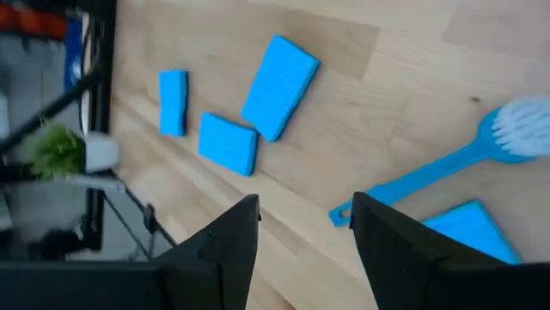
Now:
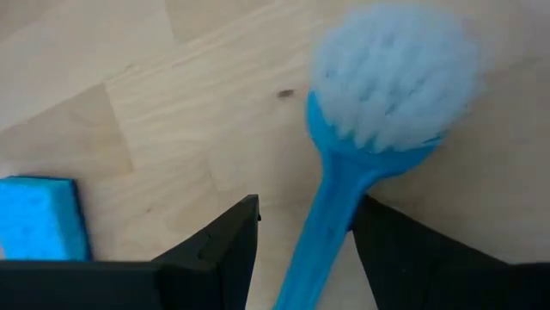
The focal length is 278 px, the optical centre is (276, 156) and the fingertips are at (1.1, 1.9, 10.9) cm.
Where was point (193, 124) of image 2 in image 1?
[415, 81]
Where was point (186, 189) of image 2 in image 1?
[383, 107]
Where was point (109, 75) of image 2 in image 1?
[388, 27]
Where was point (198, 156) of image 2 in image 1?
[404, 96]
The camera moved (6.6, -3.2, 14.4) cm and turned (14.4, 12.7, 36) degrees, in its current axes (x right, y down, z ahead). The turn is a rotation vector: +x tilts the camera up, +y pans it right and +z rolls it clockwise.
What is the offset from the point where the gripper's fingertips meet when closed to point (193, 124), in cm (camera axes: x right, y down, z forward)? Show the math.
Same point in image 1: (415, 81)
Lens distortion: small
Without the rotation = (415, 81) rotated by (-14.4, -12.7, -36) degrees = (301, 110)
Disparity in x = 301 - 193 = 108 px
Pixels from centre = 301 - 276 = 25 px
Depth = (focal length * move right - pixels from centre * move ahead) / disparity = (278 * 6.6 - 25 * 14.4) / 108 = (1834.8 - 360) / 108 = 1474.8 / 108 = 13.7 cm
Right of the camera = (x - centre x) * depth / focal length = (193 - 276) * 13.7 / 278 = -4.1 cm
Down from the camera = (y - centre y) * depth / focal length = (124 - 156) * 13.7 / 278 = -1.6 cm
Offset = (right, down, depth) - fingertips = (-4.1, -1.6, 13.7) - (1.1, 1.9, 10.9) = (-5.2, -3.5, 2.8) cm
Between the fingers? no
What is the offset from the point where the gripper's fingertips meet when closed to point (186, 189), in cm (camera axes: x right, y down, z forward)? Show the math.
Same point in image 1: (383, 107)
Lens distortion: small
Without the rotation = (383, 107) rotated by (-14.4, -12.7, -36) degrees = (294, 143)
Disparity in x = 294 - 186 = 108 px
Pixels from centre = 294 - 276 = 18 px
Depth = (focal length * move right - pixels from centre * move ahead) / disparity = (278 * 6.6 - 18 * 14.4) / 108 = (1834.8 - 259.2) / 108 = 1575.6 / 108 = 14.6 cm
Right of the camera = (x - centre x) * depth / focal length = (186 - 276) * 14.6 / 278 = -4.7 cm
Down from the camera = (y - centre y) * depth / focal length = (189 - 156) * 14.6 / 278 = 1.7 cm
Offset = (right, down, depth) - fingertips = (-4.7, 1.7, 14.6) - (1.1, 1.9, 10.9) = (-5.8, -0.2, 3.7) cm
Between the fingers? no
